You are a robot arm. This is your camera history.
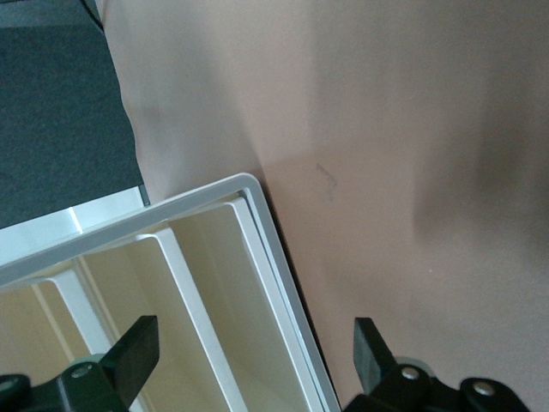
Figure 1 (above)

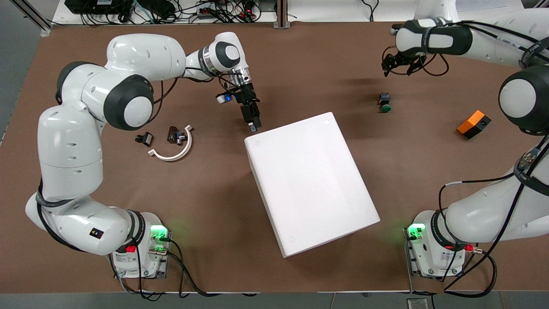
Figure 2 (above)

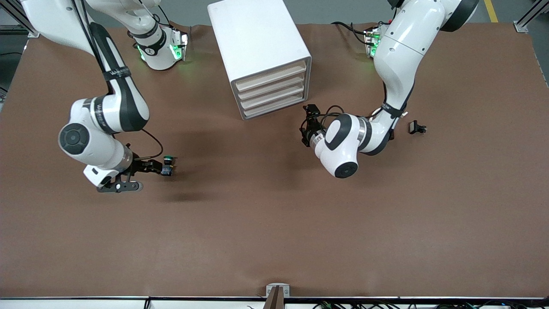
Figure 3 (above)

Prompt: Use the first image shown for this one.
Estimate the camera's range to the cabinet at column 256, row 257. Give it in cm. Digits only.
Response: 29

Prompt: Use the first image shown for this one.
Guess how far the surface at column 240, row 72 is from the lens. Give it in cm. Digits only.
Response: 25

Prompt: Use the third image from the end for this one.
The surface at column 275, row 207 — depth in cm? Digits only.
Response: 29

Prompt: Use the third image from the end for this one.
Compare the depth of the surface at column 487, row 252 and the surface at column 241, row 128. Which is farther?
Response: surface at column 241, row 128

